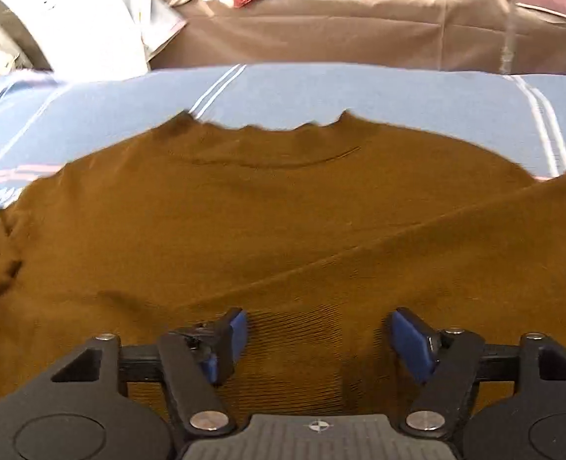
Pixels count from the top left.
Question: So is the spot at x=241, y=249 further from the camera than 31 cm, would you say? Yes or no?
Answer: no

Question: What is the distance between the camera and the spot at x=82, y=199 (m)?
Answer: ~0.25 m

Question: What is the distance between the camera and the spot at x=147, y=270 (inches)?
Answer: ~8 in

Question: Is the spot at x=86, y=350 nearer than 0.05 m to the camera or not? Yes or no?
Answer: no

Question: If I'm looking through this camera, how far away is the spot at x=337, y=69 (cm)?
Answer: ~33 cm

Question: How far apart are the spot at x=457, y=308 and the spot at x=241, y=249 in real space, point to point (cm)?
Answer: ~11 cm

